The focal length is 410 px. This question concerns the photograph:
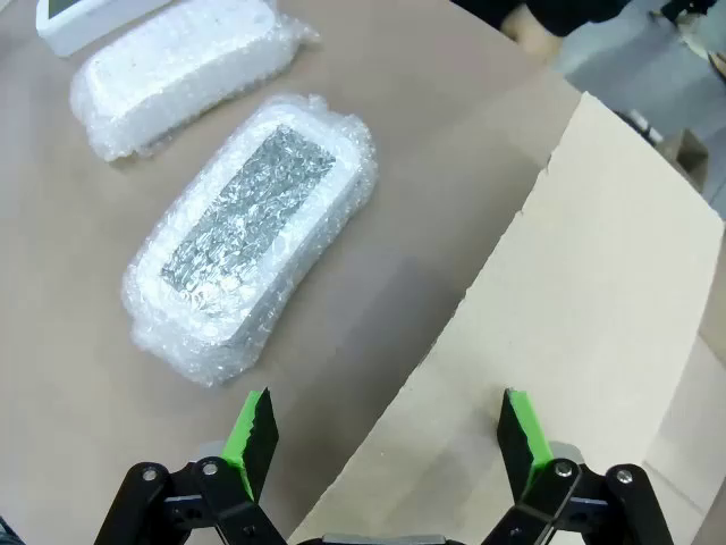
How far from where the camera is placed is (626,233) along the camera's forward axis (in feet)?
0.534

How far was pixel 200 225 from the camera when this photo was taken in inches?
8.06

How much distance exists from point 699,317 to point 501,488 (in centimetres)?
13.9

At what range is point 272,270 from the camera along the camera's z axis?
0.672 ft

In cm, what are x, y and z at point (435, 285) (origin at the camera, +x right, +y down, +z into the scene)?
(4.6, 0.3, 26.4)

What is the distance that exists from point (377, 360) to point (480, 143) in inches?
6.86

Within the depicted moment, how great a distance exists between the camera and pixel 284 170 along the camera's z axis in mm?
214

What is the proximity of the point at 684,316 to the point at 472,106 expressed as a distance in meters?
0.216

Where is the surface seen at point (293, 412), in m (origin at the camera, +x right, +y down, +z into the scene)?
(-0.043, 0.080, 0.241)

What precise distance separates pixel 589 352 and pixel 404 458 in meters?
0.087

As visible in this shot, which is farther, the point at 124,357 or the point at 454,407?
the point at 124,357

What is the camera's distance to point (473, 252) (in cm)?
27.1

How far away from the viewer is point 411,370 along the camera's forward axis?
0.253m

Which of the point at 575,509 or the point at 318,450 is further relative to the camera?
the point at 318,450

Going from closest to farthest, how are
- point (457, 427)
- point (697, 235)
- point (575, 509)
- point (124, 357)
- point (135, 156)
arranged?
point (575, 509), point (457, 427), point (697, 235), point (124, 357), point (135, 156)

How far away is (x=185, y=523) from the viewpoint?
0.089 metres

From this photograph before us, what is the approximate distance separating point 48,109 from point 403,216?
319mm

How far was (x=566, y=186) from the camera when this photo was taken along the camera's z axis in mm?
167

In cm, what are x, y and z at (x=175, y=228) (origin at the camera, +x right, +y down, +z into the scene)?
(-10.1, -2.8, 20.3)

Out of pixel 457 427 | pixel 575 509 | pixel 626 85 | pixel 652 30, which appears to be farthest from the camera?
pixel 652 30

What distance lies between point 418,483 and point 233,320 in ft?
0.383

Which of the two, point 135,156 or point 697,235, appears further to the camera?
point 135,156

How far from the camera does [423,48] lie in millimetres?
299
